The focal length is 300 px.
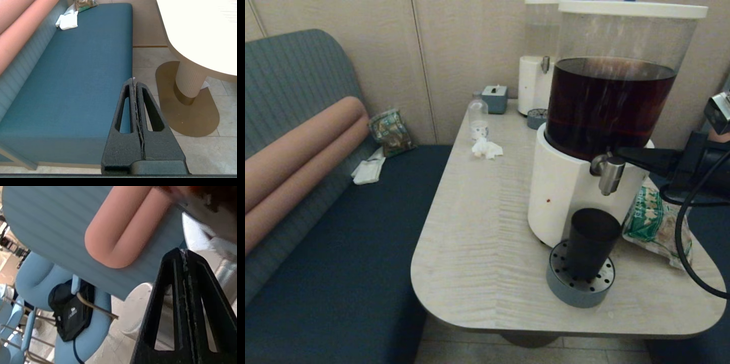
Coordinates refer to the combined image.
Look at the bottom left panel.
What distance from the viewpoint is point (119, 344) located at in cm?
215.6

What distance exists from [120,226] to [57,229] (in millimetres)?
228

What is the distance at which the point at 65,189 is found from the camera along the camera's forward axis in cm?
111.4

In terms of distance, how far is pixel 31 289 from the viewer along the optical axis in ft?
6.205

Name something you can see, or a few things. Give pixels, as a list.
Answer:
- tap [230,274]

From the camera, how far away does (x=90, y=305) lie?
63.69 inches

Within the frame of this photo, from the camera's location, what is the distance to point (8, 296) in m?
3.493

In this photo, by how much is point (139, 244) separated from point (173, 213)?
19.4cm

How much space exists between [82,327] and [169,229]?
0.771 m

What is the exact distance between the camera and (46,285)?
1.892m

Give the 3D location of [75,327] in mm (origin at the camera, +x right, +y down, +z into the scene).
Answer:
(-234, 289, 1707)

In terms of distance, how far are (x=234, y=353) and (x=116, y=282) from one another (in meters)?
1.153

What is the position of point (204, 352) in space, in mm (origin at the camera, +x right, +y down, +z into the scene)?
(23, 21, 79)

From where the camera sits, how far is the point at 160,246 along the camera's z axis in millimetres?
1211

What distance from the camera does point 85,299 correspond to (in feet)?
5.319
